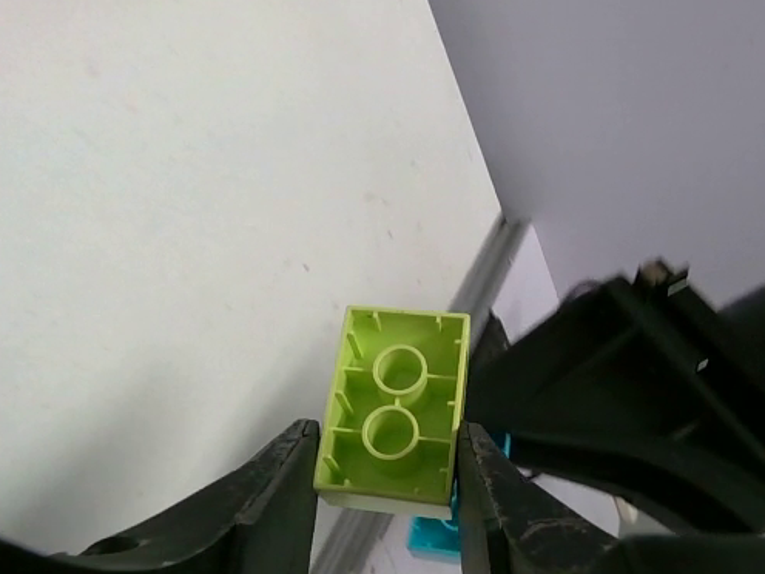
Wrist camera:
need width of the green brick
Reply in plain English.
Measured across, the green brick comes to 0.031m.
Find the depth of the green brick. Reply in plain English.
Seen from the camera, the green brick lies at a depth of 0.151m.
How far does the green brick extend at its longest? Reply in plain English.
The true length of the green brick, not its pixel size, is 0.049m.
